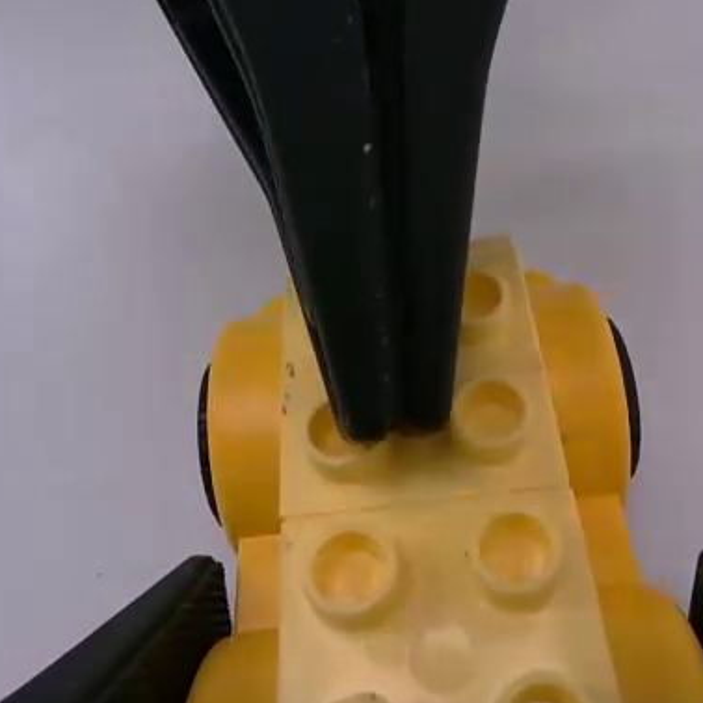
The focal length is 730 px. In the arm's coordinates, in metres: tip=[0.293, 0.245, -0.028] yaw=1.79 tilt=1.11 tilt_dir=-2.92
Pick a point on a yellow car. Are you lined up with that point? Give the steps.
Yellow car: at (441, 622)
Spot straight below the gripper: (457, 597)
Gap right in the image: about -0.001 m
Gap up in the image: about -0.009 m
Image right, in the arm's axes = (cos(yaw), sin(yaw)) = (cos(1.79), sin(1.79)) = (-0.217, 0.976)
Image up, in the arm's axes = (-sin(yaw), cos(yaw)) = (-0.976, -0.217)
Move = gap right * image right + gap up * image up = -0.001 * (-0.217, 0.976) + (-0.009) * (-0.976, -0.217) = (0.009, 0.001) m
Goal = tip + move = (0.293, 0.245) + (0.009, 0.001) = (0.302, 0.246) m
Length of the move = sqrt(0.009^2 + 0.001^2) = 0.009 m
Lined up (within 0.02 m)? 0.009 < 0.02, so yes
